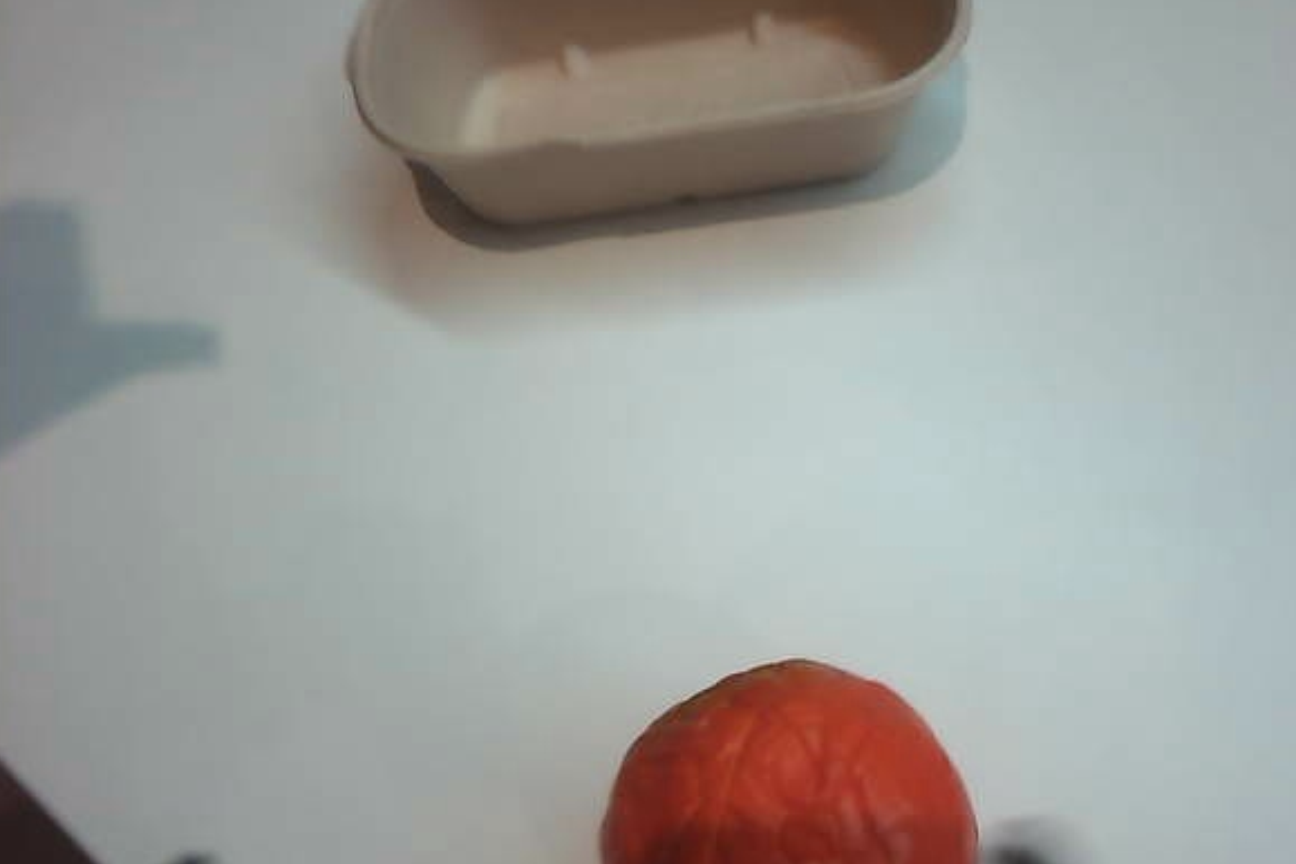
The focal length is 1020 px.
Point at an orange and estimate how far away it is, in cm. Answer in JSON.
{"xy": [793, 833], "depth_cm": 17.4}
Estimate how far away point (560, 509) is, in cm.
29.1
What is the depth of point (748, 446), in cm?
29.5
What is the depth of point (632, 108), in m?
0.36
